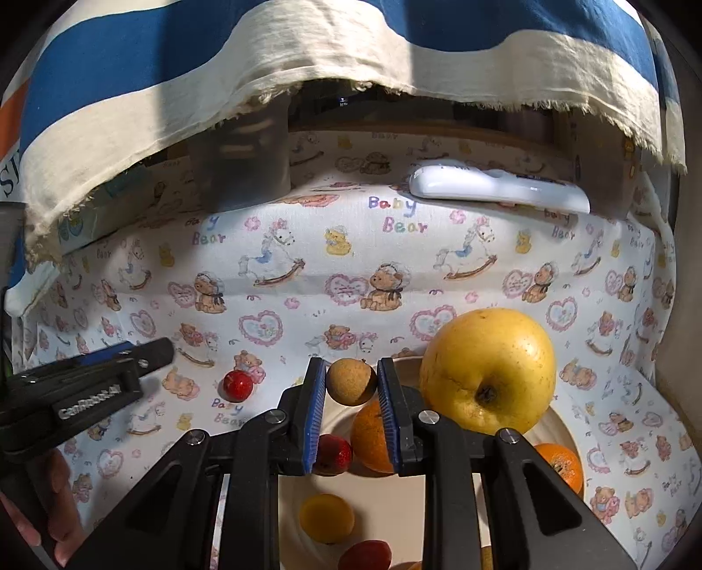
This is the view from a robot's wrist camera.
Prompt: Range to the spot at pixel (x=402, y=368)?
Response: Close to 7.8 inches.

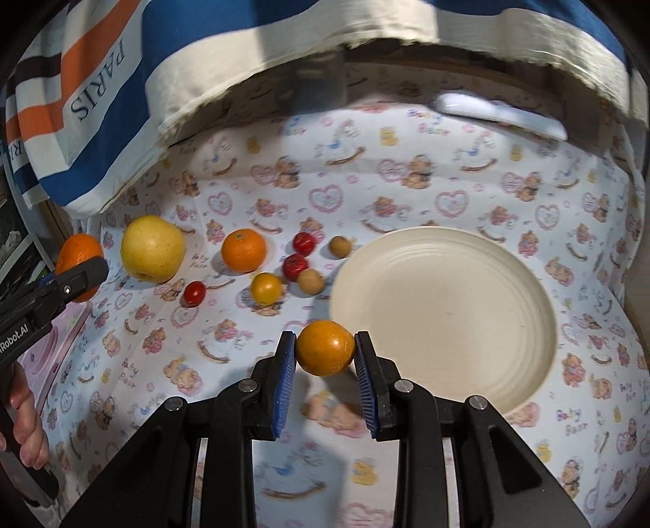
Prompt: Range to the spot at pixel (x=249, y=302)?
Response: Close to 9.2 inches.

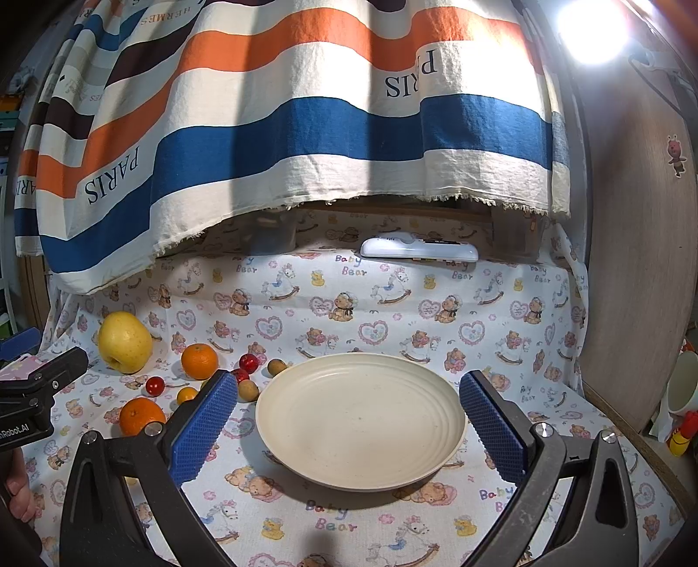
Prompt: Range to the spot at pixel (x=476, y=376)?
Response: Close to 3.5 inches.

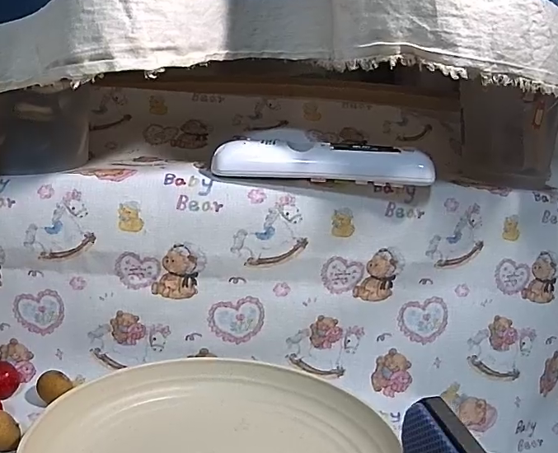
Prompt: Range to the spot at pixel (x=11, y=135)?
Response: Close to 11.7 inches.

